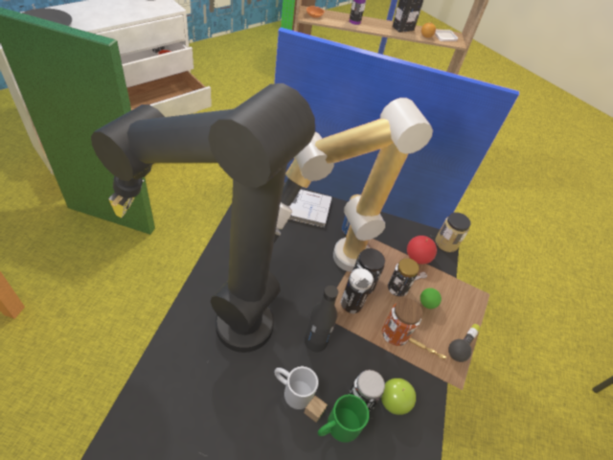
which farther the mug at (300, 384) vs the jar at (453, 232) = the jar
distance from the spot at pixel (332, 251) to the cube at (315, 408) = 0.5 m
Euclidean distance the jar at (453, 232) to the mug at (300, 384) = 0.6 m
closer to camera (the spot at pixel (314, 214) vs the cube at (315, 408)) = the cube at (315, 408)
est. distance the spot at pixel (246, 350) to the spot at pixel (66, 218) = 1.7 m
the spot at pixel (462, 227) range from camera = 1.3 m
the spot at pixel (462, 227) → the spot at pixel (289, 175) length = 0.6 m
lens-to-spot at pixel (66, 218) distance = 2.3 m
